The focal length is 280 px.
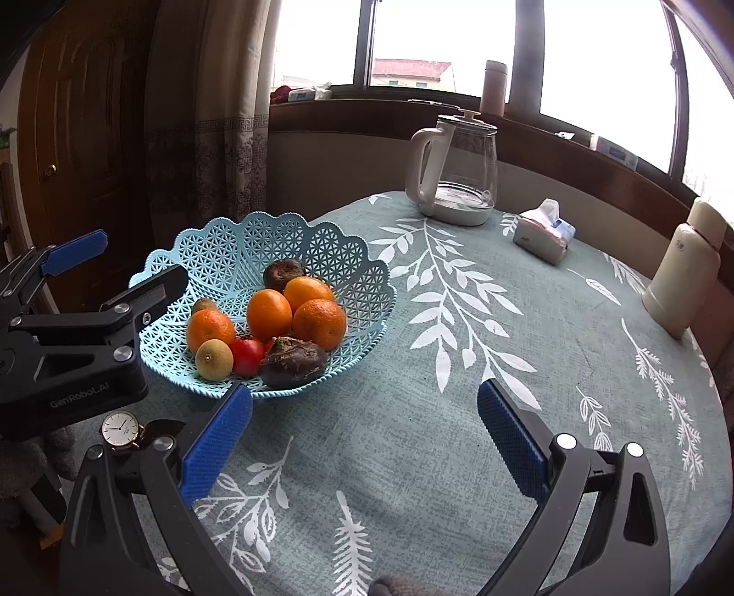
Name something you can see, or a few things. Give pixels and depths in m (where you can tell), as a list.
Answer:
- glass kettle [459,174]
- white thermos [684,280]
- red tomato [247,355]: 0.181 m
- wristwatch [120,429]
- light blue lattice basket [230,257]: 0.268 m
- tissue pack [544,234]: 0.382 m

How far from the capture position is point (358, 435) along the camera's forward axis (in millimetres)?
168

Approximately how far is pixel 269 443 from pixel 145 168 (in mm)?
1585

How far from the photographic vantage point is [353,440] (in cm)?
16.5

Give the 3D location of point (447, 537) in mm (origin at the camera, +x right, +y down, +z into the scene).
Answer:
(48, 136, 116)

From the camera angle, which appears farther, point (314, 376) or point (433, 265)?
point (433, 265)

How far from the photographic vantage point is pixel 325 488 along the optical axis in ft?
0.460

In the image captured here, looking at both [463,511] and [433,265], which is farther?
[433,265]

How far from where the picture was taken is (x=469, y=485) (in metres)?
0.141

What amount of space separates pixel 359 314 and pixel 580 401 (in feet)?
0.724

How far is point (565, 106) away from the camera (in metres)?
0.512

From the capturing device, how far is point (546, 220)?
0.405 m

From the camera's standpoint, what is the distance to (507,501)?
0.129m

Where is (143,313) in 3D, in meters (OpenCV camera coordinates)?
(-0.092, 0.005, 0.091)

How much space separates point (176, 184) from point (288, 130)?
2.180 feet

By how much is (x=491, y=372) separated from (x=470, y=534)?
137 millimetres

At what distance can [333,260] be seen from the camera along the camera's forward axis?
27.9cm

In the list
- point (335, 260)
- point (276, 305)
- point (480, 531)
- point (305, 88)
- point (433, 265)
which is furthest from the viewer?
point (305, 88)
